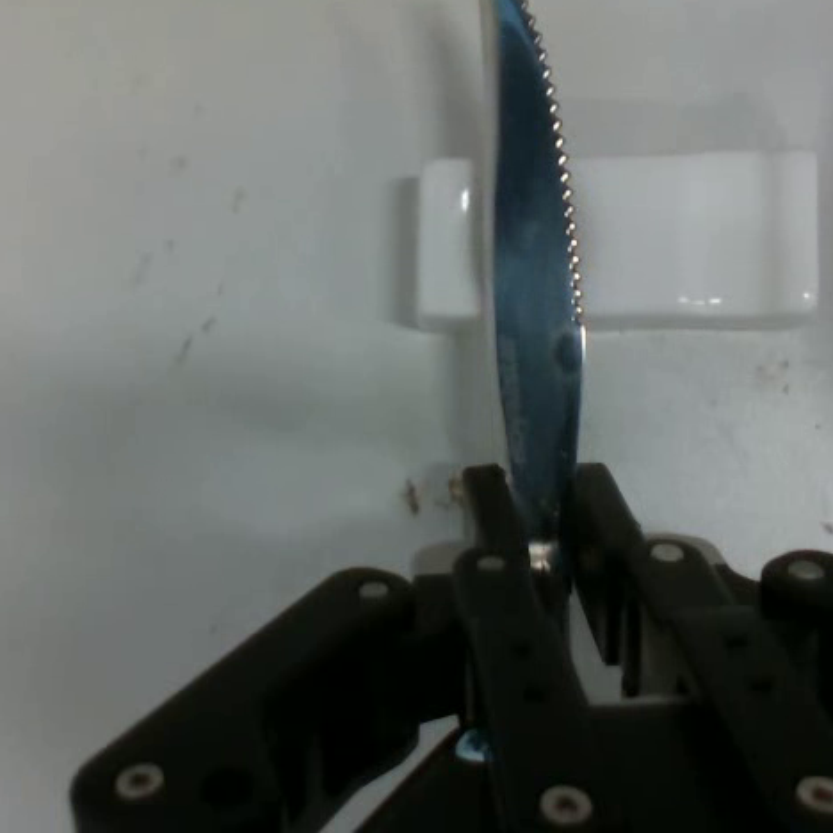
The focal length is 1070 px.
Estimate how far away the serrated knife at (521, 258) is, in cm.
18.0
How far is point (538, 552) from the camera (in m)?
0.19
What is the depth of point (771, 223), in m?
0.20
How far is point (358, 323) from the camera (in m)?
0.22
